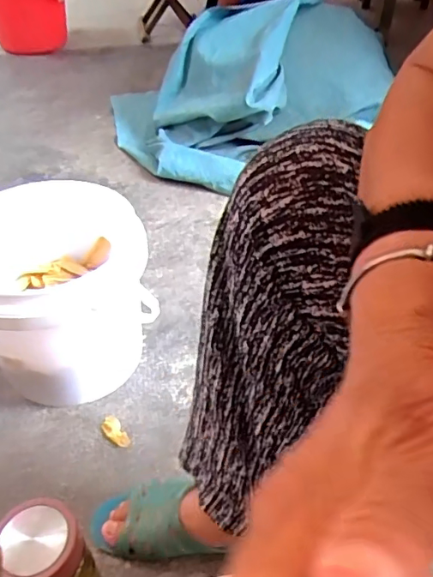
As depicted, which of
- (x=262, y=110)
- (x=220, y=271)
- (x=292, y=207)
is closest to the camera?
(x=292, y=207)

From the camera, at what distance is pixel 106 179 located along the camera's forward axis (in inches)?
46.10

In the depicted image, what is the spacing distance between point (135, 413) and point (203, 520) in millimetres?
216

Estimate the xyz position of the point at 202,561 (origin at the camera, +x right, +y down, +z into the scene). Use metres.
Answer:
(-0.015, 0.302, 0.555)

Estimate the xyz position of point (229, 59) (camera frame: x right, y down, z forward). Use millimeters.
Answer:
(28, -508, 1147)

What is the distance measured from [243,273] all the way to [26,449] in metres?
0.464

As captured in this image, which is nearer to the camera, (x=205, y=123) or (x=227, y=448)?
(x=227, y=448)

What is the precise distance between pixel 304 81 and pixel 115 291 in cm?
75.7

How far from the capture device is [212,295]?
390mm

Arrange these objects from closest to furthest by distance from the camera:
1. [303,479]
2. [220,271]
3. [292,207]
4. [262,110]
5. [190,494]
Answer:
1. [303,479]
2. [292,207]
3. [220,271]
4. [190,494]
5. [262,110]

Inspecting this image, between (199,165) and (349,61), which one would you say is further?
(349,61)

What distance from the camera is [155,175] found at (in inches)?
46.33

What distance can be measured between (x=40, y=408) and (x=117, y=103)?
989 mm

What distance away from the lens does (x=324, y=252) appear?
313 mm

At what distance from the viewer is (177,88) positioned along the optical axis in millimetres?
1217

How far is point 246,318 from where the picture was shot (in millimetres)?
371

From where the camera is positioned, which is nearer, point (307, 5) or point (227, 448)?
point (227, 448)

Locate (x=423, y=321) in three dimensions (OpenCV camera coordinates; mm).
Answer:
(72, 11, 180)

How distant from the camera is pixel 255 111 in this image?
108.2 cm

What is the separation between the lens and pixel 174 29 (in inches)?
80.77

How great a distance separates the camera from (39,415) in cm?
70.1

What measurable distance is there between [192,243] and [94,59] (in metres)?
0.979

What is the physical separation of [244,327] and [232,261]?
0.052 metres
